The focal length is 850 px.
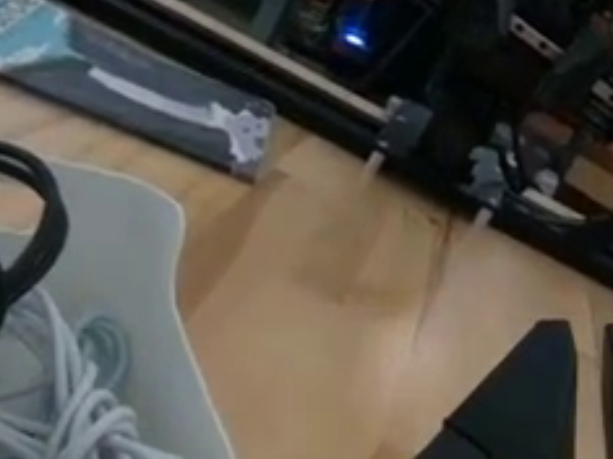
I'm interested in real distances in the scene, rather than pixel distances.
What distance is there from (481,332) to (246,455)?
0.789 ft

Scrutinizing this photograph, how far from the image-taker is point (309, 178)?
2.249 feet

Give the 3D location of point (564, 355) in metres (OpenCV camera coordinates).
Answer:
(0.027, 0.014, 0.087)

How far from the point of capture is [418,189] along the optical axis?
30.63 inches

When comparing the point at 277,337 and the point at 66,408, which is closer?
the point at 66,408

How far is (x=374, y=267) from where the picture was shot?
59.3 centimetres

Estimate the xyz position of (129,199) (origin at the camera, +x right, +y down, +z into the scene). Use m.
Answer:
(-0.067, -0.012, 0.361)

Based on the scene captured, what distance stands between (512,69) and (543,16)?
0.135 ft

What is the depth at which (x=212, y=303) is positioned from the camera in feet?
1.55

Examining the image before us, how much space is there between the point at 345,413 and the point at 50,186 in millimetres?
185

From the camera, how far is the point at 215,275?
500mm

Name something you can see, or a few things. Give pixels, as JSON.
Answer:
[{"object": "white cable", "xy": [45, 408]}]

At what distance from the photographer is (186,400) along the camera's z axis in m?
0.31

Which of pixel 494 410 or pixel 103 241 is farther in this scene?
pixel 103 241

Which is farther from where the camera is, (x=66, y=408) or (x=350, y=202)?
(x=350, y=202)

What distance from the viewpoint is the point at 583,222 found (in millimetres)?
773

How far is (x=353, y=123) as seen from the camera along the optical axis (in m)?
0.80

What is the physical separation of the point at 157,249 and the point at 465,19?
29.4 centimetres
